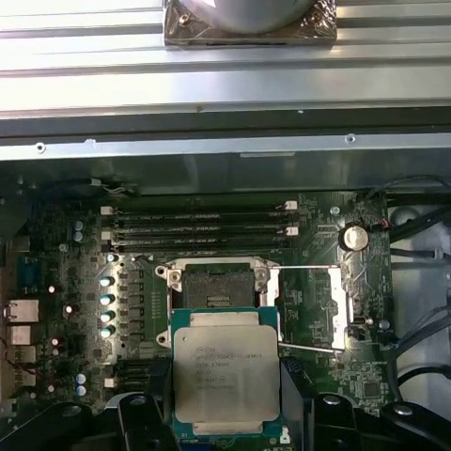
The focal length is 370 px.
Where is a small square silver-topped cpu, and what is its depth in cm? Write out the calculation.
Location: (226, 365)
Edge pixels: (225, 325), (228, 433)
Size in the image = sqrt((228 - 225)**2 + (433 - 325)**2) = 108 px
True size ~ 4.4 cm
Depth = focal length * true size / size in the image = 370 * 4.4 / 108 = 15.1 cm
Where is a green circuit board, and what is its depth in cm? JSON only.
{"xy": [116, 240], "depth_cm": 30.1}
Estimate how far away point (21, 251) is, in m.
0.289
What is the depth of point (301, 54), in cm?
34.0
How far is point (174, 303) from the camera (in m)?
0.305
